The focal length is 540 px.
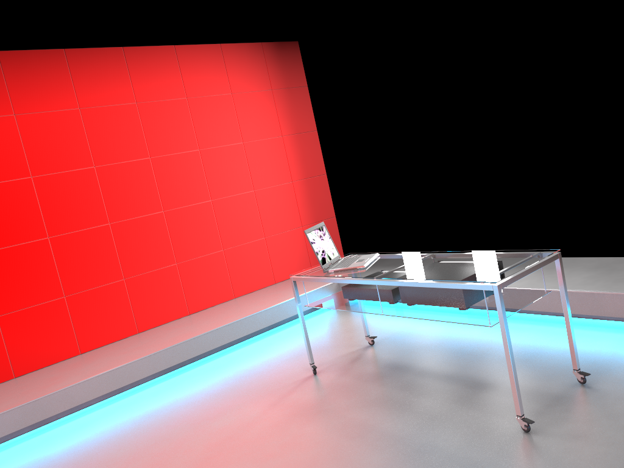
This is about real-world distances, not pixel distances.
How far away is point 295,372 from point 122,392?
4.57 feet

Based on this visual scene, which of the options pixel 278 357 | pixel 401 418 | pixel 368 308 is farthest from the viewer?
pixel 278 357

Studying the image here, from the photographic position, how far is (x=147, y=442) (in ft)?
10.2

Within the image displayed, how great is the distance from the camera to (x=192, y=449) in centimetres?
291

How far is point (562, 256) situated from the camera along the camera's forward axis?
4200 millimetres

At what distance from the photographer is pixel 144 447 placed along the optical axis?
3062mm

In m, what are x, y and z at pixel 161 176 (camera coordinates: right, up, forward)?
(-1.39, 0.53, 4.97)

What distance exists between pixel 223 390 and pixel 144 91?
2817mm

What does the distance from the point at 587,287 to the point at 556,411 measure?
3.78ft

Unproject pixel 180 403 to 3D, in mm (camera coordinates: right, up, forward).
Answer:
(-878, -1131, 3614)

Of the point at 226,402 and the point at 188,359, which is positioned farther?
the point at 188,359

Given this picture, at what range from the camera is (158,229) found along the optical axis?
4.93 metres

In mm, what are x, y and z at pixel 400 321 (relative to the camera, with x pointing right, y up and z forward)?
(709, -699, 4321)

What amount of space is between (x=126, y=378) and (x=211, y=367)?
63cm

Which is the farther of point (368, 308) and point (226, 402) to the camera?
point (226, 402)

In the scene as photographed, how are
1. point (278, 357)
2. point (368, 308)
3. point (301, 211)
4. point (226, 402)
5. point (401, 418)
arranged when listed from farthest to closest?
point (301, 211) → point (278, 357) → point (226, 402) → point (368, 308) → point (401, 418)

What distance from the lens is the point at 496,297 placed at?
2326mm

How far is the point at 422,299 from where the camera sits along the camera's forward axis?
9.44 ft

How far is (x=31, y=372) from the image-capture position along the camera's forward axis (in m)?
4.26

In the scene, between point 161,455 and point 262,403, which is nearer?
point 161,455

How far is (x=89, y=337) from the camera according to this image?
453 centimetres

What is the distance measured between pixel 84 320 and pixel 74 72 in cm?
208

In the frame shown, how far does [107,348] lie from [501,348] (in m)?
3.10
